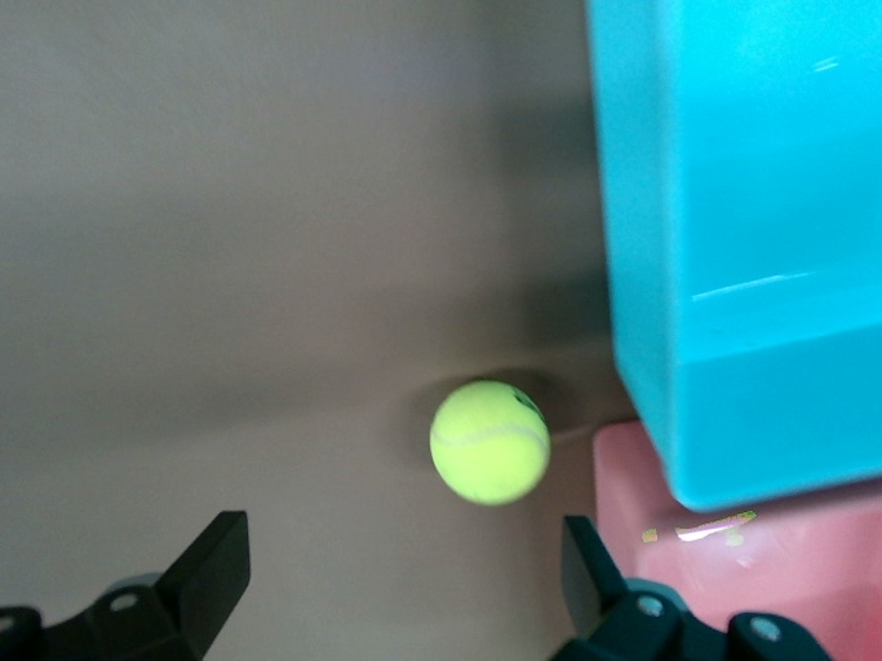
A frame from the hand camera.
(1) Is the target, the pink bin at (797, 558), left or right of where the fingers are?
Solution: Right
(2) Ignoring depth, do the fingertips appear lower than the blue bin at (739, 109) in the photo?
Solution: Yes
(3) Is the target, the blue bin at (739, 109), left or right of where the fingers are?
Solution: Right
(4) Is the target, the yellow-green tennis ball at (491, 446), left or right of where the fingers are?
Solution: Right
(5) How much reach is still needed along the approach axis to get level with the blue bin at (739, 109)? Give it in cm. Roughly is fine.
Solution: 12 cm
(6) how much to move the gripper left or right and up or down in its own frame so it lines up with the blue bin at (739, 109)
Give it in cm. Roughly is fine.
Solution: Right 16 cm and up 16 cm
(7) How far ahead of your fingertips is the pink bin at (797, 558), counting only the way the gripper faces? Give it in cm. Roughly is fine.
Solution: 23 cm
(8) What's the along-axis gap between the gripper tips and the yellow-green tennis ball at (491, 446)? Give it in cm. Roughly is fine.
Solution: 12 cm
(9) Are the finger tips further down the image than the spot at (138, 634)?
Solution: No
